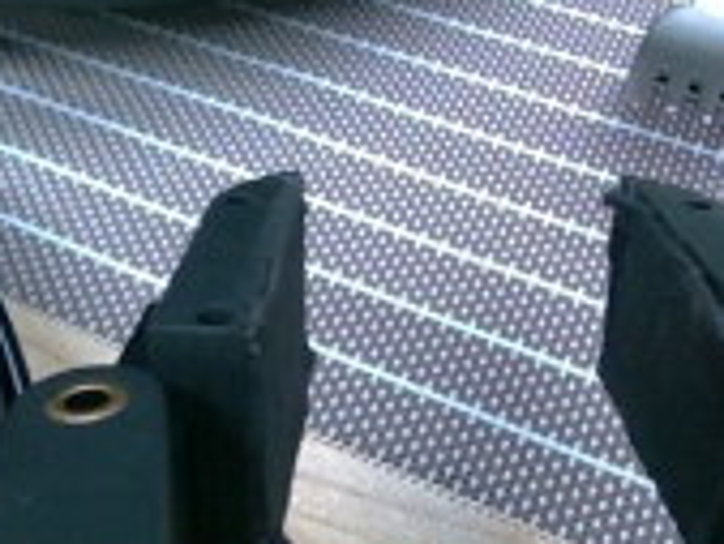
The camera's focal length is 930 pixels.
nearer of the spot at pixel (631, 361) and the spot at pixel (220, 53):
the spot at pixel (631, 361)
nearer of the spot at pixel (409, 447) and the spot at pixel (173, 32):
the spot at pixel (409, 447)
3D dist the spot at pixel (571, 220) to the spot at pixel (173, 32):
8.9 cm
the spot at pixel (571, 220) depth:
15.8 cm
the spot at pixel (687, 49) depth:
17.4 cm
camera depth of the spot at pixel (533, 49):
18.0 cm
